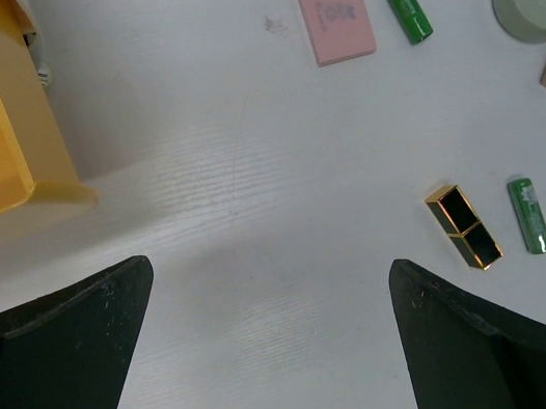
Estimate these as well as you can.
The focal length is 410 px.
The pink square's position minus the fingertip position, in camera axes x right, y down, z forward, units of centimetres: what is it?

4.7, -18.8, 18.6

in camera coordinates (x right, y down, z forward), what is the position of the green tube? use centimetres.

10.0, -18.0, 33.6

